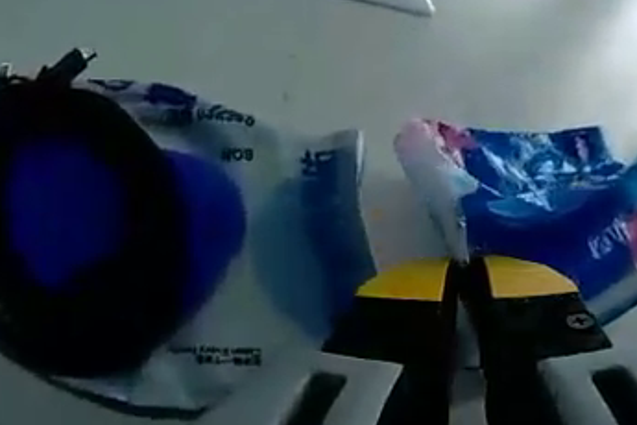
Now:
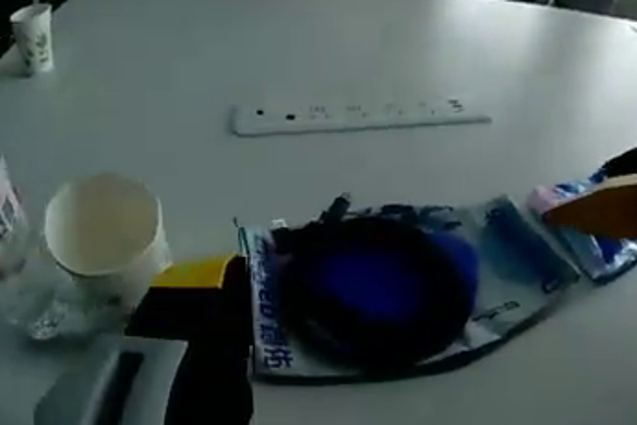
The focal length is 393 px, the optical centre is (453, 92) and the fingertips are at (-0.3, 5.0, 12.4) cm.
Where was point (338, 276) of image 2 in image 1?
[22, 177]
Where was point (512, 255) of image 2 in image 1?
[303, 253]
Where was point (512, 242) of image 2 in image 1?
[316, 228]
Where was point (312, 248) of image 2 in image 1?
[10, 118]
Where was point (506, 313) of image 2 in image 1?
[230, 367]
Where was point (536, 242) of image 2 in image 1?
[355, 246]
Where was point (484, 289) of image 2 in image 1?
[223, 298]
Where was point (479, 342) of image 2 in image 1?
[154, 398]
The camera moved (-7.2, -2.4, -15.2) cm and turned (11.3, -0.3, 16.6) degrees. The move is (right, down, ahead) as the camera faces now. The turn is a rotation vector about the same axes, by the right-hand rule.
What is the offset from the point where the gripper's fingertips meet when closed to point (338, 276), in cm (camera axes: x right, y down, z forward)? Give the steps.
In image 1: (22, 177)
Lens distortion: too large to triangulate
Estimated depth ≈ 21.1 cm
Right of the camera ≈ -6.9 cm
Down from the camera ≈ 11.1 cm
From the fingertips = (right, down, depth) − fingertips = (-6.9, 11.1, 21.1) − (-0.3, 5.0, 12.4) = (-6.6, 6.1, 8.7) cm
Would the fingertips close on that exact spot? no
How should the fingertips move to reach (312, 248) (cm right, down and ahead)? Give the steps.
In image 1: (10, 118)
Lens distortion: too large to triangulate
Estimated depth ≈ 21.7 cm
Right of the camera ≈ -8.7 cm
Down from the camera ≈ 9.6 cm
From the fingertips = (right, down, depth) − fingertips = (-8.7, 9.6, 21.7) − (-0.3, 5.0, 12.4) = (-8.4, 4.6, 9.3) cm
Would the fingertips close on that exact spot? no
